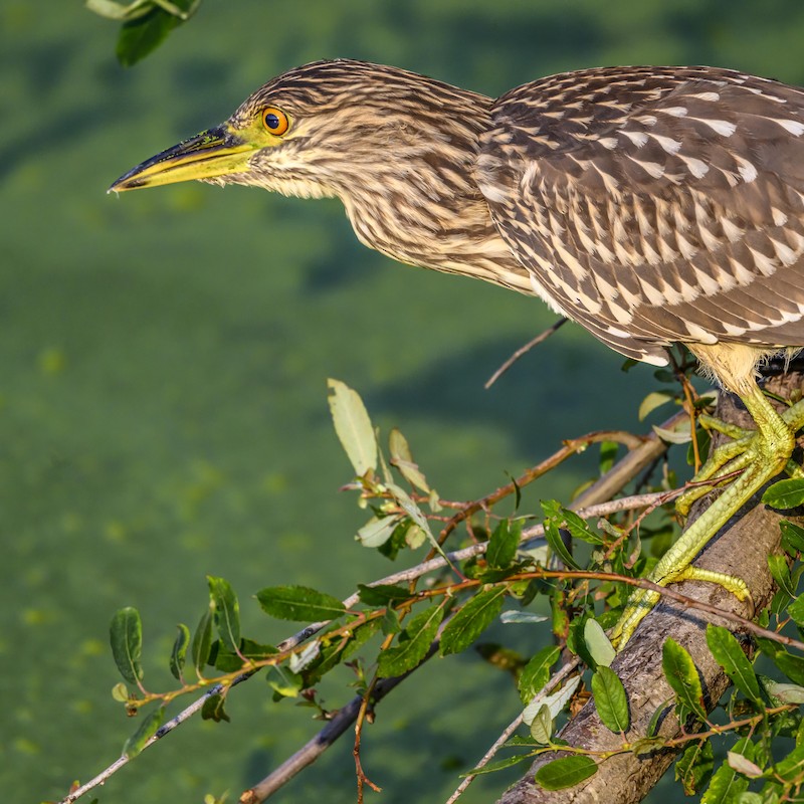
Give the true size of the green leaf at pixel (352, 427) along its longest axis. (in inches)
Around 1.8 in

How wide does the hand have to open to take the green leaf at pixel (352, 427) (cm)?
Around 1.7 cm

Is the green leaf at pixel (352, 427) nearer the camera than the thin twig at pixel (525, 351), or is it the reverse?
The green leaf

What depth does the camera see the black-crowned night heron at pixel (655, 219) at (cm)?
Around 83.9 cm

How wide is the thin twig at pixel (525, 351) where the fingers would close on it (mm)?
Around 5 mm

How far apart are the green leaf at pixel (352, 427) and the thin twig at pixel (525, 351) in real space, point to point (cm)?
Around 15.3 cm

